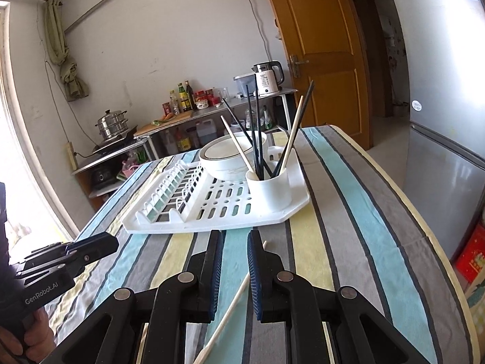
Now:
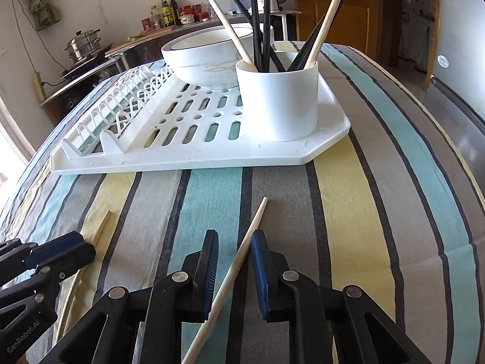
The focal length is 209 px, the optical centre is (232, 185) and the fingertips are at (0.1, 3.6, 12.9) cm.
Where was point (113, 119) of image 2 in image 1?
[167, 199]
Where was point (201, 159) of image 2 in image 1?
[231, 224]
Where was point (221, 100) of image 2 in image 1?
[239, 190]
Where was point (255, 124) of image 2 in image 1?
[257, 205]
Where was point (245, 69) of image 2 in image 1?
[250, 178]
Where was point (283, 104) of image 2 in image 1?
[270, 194]
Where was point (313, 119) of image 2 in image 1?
[288, 198]
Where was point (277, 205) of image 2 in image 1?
[269, 244]
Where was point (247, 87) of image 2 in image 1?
[252, 187]
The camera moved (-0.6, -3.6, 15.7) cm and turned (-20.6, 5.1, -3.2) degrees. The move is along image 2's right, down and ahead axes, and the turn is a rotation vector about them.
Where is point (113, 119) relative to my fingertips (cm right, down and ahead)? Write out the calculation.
Match in image 1: (167, 199)
Lens distortion: too large to triangulate
Depth: about 26.2 cm
Right of the camera: about -17.7 cm
Down from the camera: about -9.7 cm
Offset = (right, down, depth) - fingertips = (-17.7, -9.7, 26.2) - (0.1, 3.6, 12.9) = (-17.8, -13.3, 13.3) cm
Would closing now pinch that exact spot? no
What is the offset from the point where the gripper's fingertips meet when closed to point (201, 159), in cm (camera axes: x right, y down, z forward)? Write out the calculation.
Match in image 1: (231, 224)
Lens distortion: too large to triangulate
Depth: about 16.4 cm
Right of the camera = (x - centre x) * depth / focal length = (201 - 232) * 16.4 / 209 = -2.4 cm
Down from the camera = (y - centre y) * depth / focal length = (159 - 185) * 16.4 / 209 = -2.0 cm
Offset = (right, down, depth) - fingertips = (-2.4, -2.0, 16.4) - (0.1, 3.6, 12.9) = (-2.5, -5.6, 3.5) cm
Would closing now pinch that exact spot? no
